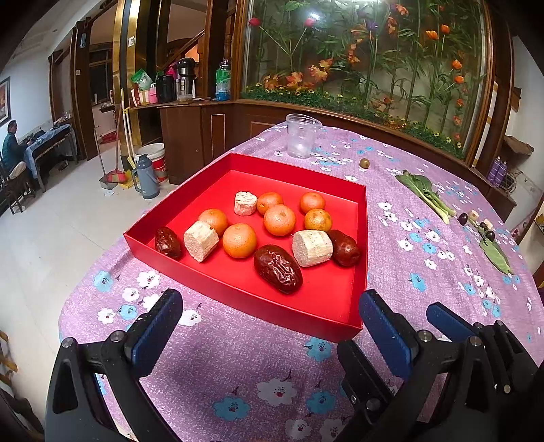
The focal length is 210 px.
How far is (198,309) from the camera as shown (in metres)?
0.166

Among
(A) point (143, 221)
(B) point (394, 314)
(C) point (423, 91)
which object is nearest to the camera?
(B) point (394, 314)

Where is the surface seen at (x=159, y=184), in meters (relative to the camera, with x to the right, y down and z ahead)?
(-1.023, -0.413, 1.695)

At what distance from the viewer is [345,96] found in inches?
44.56

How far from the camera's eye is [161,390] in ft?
0.338

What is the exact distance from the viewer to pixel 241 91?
4.192 ft

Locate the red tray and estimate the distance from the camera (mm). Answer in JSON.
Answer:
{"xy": [238, 289], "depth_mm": 147}

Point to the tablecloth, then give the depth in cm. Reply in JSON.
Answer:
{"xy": [425, 238], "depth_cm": 25.8}

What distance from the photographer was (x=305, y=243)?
0.196 meters

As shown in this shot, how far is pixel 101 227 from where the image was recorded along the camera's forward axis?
1254 millimetres

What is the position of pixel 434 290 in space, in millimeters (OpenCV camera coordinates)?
(204, 77, 194)

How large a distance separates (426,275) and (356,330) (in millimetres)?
161

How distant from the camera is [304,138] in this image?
0.411m

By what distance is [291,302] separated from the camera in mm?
180

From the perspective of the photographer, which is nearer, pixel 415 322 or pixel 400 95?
pixel 415 322

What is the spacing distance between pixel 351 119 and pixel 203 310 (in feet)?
4.472

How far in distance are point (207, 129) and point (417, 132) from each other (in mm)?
1509

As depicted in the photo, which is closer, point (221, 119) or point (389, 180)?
point (389, 180)

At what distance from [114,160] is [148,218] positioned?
2805 millimetres
